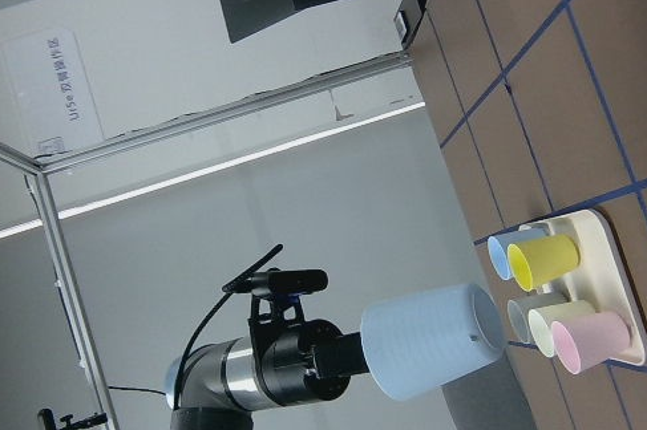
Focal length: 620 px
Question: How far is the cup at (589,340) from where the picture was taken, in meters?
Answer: 0.84 m

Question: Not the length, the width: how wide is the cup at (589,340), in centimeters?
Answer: 6 cm

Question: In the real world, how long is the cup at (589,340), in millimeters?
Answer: 102 mm

